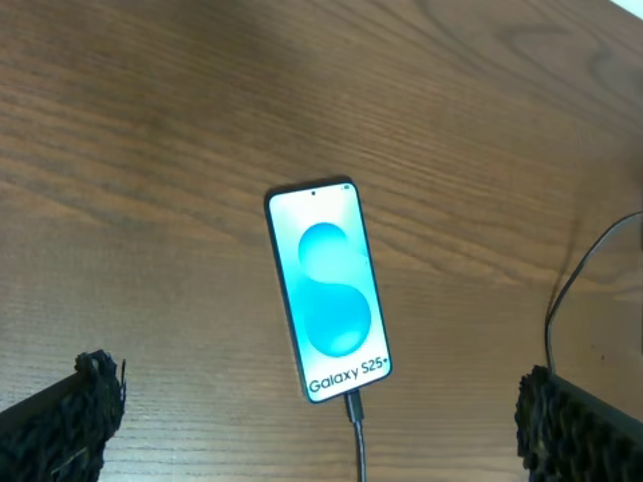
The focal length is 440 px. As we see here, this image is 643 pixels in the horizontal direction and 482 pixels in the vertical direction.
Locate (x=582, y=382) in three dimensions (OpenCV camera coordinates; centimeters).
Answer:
(27.4, 14.9, 45.5)

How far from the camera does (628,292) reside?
1.631 ft

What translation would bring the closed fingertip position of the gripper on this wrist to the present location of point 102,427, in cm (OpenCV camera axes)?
(-4.8, 0.8, 0.2)

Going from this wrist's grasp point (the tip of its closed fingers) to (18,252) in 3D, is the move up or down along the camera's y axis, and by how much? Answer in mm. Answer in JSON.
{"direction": "up", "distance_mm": 27}

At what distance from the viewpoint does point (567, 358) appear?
0.447 meters

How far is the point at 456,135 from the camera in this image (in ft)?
1.307

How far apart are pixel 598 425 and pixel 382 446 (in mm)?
306

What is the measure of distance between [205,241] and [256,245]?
3.6 cm

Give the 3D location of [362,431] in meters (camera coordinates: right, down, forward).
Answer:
(0.032, 0.150, 0.341)

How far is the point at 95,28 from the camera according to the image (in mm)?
274

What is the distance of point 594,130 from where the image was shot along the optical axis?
0.486 metres

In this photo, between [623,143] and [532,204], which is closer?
[532,204]

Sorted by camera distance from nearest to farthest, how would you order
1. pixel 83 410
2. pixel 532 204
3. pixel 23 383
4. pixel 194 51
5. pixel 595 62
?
pixel 83 410 → pixel 23 383 → pixel 194 51 → pixel 532 204 → pixel 595 62

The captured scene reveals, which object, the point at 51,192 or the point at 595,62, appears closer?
the point at 51,192

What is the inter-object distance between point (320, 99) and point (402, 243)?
134mm

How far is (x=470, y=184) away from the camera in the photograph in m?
0.403

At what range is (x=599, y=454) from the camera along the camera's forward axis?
73mm

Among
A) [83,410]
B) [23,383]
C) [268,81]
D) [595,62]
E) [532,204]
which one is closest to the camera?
[83,410]

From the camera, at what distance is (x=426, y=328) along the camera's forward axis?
37.2 centimetres

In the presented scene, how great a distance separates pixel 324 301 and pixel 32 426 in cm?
25.4

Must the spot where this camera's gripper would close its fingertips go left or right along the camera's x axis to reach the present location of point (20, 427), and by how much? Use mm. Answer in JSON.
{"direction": "left", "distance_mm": 48}

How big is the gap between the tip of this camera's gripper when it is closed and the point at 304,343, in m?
0.224

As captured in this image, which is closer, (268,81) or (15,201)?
(15,201)

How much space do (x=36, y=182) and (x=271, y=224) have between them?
0.147 metres

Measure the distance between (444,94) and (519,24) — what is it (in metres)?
0.136

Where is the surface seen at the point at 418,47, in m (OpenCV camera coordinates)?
(0.086, -0.172, 0.385)

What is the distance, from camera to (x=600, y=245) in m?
0.481
